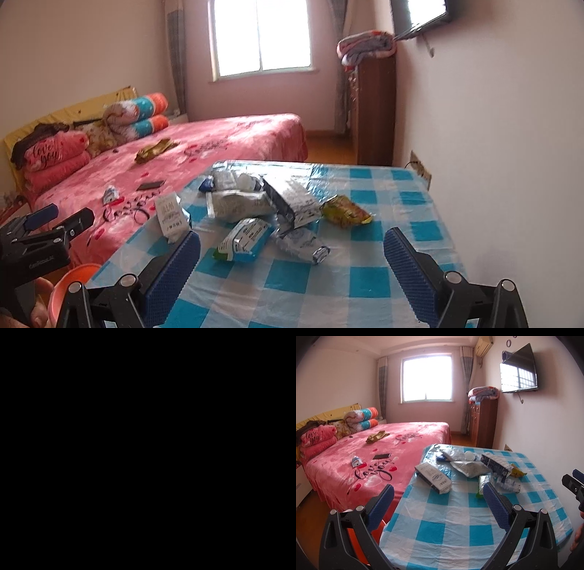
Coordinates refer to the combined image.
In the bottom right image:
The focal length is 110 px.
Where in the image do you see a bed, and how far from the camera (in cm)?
(372, 455), 77.8 cm

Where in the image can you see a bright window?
(426, 377)

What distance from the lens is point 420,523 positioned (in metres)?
0.216

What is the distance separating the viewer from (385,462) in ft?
2.182

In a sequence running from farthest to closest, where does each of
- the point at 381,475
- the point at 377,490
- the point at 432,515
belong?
1. the point at 381,475
2. the point at 377,490
3. the point at 432,515

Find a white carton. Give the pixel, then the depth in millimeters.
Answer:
[434,478], 328 millimeters

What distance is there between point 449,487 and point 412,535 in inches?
6.69

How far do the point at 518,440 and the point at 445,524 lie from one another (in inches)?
45.79

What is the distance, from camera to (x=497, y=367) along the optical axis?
1.215m

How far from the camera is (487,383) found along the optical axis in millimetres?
1863

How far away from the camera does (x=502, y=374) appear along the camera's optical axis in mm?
944

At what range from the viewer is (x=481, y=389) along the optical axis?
1368 millimetres

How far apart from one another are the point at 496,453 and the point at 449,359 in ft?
9.474

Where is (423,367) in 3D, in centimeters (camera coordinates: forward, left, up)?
(227.7, 39.1, 232.6)

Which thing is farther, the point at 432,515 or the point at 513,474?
the point at 513,474

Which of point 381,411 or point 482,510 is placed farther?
point 381,411

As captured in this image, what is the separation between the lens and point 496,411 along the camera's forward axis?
1527mm

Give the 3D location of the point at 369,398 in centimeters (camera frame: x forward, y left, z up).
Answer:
(234.4, 188.8, 151.1)

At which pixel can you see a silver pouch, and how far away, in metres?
(467, 468), 0.356 metres

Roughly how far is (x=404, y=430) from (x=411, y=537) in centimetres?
139.4

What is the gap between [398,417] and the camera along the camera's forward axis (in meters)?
2.883
